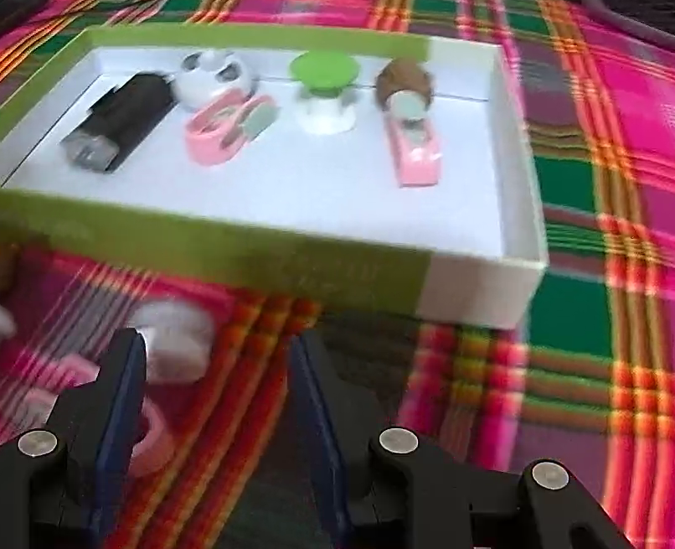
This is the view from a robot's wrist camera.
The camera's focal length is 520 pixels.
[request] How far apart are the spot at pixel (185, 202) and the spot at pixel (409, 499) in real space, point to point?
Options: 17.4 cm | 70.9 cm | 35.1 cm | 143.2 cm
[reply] 17.4 cm
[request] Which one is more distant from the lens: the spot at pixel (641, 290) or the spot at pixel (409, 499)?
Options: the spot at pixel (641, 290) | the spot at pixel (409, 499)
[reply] the spot at pixel (641, 290)
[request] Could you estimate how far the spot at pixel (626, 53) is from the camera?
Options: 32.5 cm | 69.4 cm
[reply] 32.5 cm
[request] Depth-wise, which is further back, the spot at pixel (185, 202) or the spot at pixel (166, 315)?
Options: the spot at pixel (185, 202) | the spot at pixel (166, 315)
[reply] the spot at pixel (185, 202)
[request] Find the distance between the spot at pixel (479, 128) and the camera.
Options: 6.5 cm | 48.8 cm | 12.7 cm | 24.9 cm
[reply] 24.9 cm
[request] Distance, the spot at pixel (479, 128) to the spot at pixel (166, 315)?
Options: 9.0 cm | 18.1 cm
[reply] 18.1 cm
